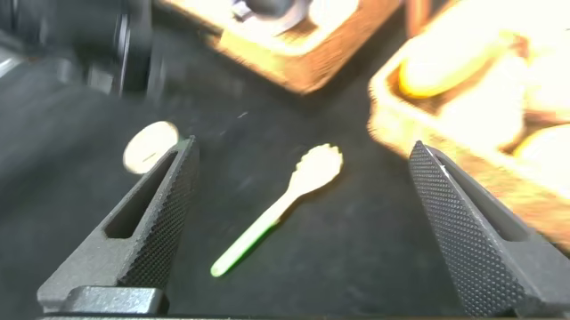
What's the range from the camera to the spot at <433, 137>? It's about 0.256 m away.
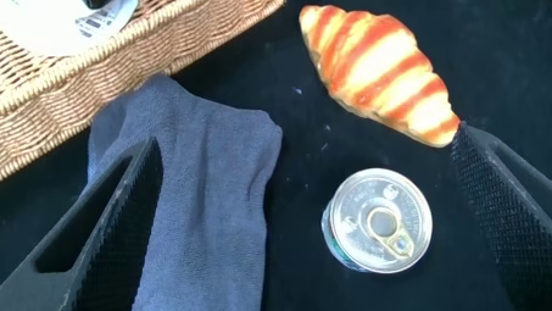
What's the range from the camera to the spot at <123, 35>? It's about 0.239 m away.
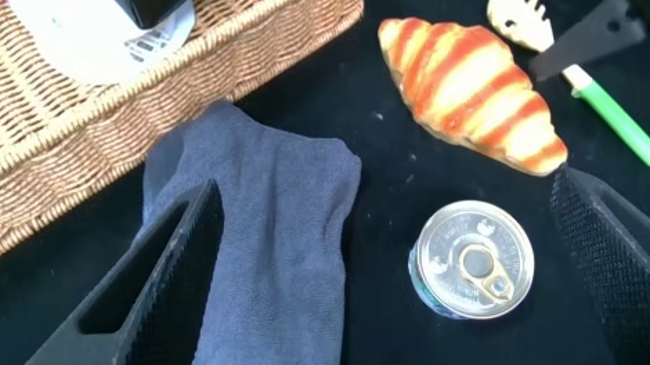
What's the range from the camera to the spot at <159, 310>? It's about 0.085 m away.
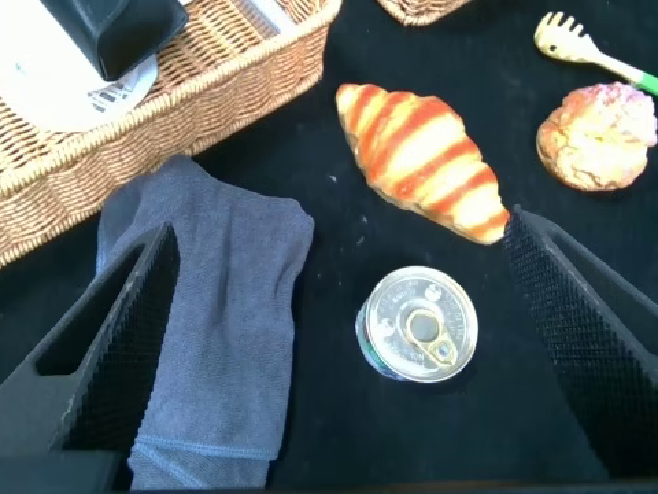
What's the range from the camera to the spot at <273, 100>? It's about 0.321 m away.
